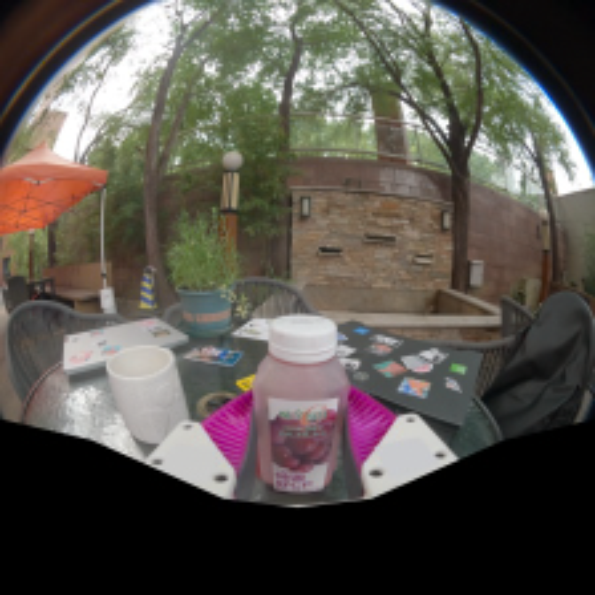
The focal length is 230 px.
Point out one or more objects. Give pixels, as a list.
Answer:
- white cup (144,391)
- white-capped bottle (301,407)
- tabletop (367,383)

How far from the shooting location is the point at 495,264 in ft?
9.557

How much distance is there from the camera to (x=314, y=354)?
10.3cm

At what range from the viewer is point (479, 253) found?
9.437 feet

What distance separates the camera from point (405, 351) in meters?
0.401

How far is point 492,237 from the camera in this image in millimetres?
2809

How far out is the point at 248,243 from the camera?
274.0 centimetres

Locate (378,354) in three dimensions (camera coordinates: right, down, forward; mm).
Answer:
(145, 107, 398)

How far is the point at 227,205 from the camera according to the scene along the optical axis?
2.472 meters

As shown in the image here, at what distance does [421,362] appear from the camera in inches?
14.19
